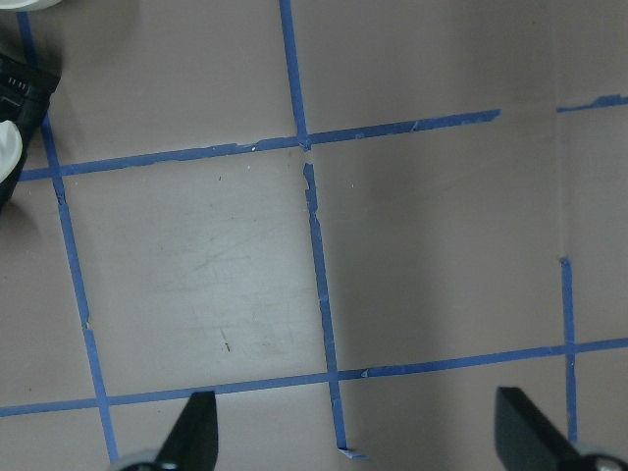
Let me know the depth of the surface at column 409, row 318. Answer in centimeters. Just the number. 45.8
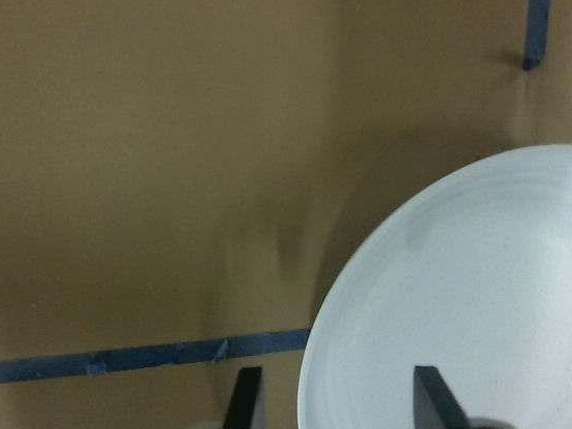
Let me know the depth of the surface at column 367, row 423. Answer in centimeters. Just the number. 23.6
